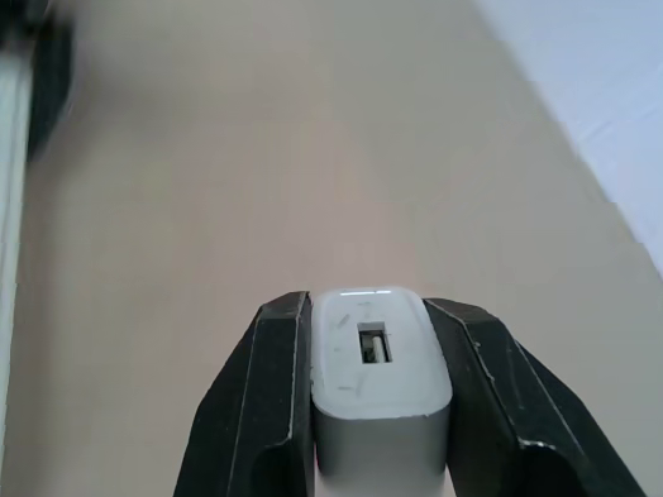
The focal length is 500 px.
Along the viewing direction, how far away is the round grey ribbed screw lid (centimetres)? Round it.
no round grey ribbed screw lid in view

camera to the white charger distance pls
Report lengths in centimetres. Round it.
8

